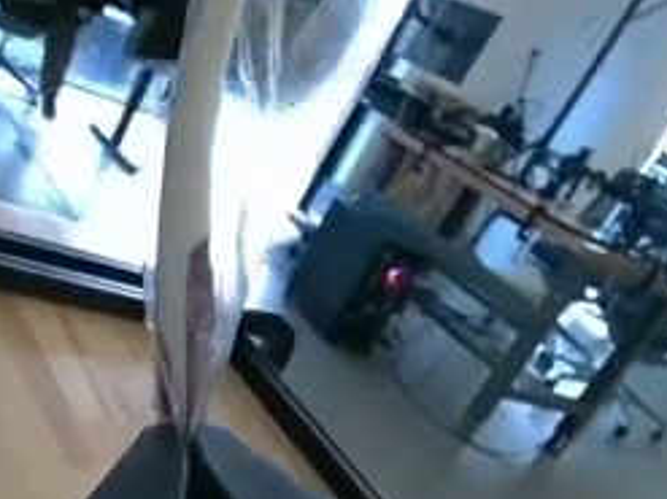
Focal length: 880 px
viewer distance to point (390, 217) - 3.67 m
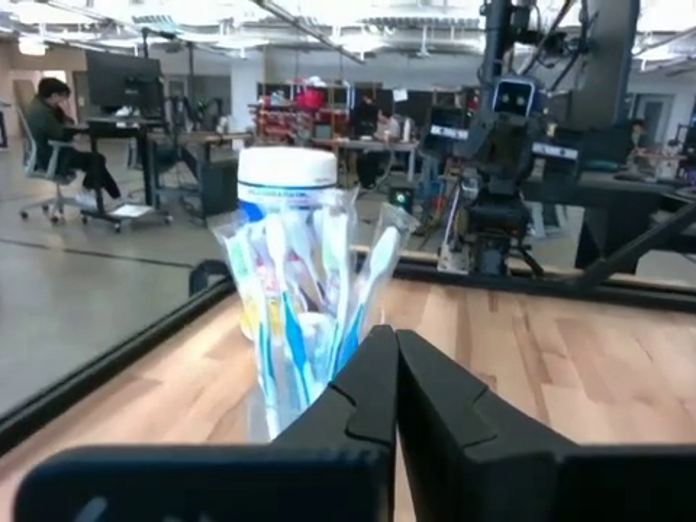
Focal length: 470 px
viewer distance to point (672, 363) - 0.54 m
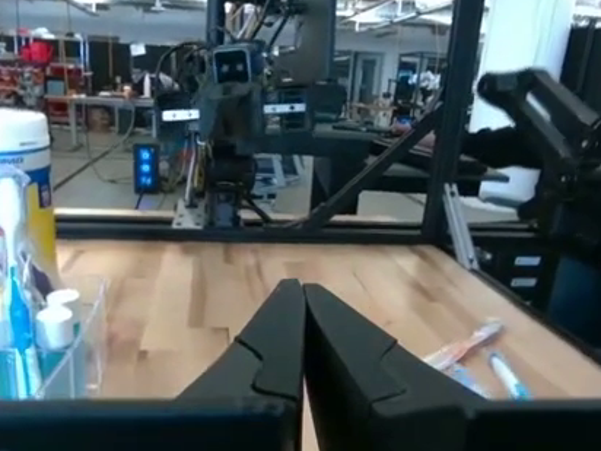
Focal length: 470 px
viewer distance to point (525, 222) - 0.91 m
